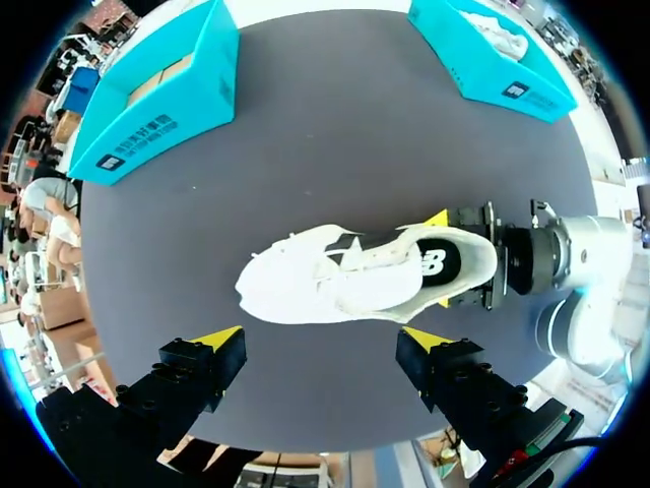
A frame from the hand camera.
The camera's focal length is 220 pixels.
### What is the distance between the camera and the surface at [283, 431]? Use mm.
Approximately 293 millimetres.

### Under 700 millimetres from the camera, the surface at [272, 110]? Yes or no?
Yes.

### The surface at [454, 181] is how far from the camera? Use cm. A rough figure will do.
Approximately 27 centimetres.

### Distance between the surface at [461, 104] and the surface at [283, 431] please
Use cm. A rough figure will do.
Approximately 69 centimetres.

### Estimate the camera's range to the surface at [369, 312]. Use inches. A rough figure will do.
Approximately 7 inches.

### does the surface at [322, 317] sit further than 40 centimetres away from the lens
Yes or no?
No.

